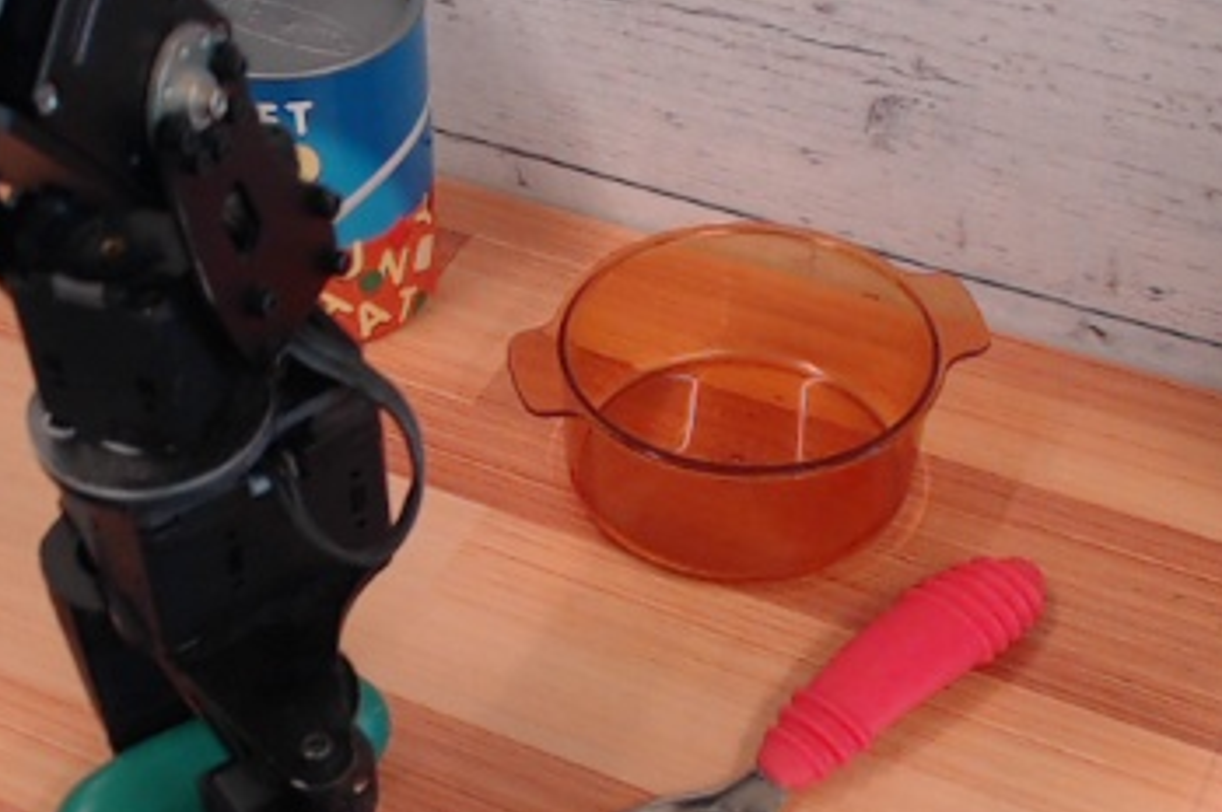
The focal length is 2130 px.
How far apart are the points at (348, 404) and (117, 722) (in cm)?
11.4
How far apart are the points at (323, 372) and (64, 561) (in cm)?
8.1
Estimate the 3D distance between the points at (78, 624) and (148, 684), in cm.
2.8
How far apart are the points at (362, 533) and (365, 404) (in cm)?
3.0
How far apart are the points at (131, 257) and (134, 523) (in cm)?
4.7
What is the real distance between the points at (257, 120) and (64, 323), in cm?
4.4
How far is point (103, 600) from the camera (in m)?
0.405
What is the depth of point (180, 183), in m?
0.289
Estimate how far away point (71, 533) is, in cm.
40.6
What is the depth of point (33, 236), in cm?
32.0
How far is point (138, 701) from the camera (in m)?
0.432
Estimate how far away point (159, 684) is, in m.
0.432
